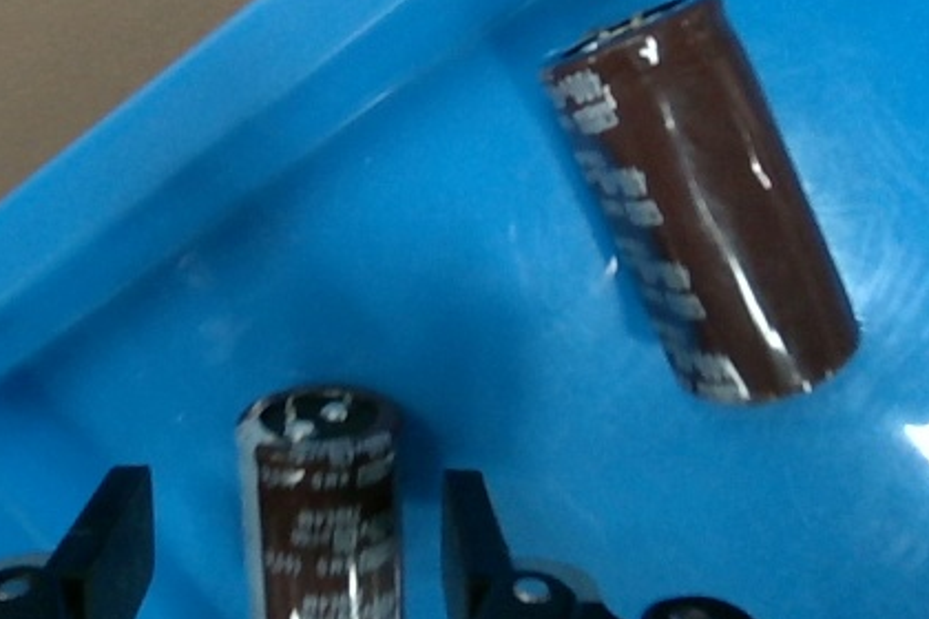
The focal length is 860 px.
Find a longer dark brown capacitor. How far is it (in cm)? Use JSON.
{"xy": [700, 197], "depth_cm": 12.8}
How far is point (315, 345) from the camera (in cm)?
16.8
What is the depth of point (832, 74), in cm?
14.6
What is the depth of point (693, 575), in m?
0.17
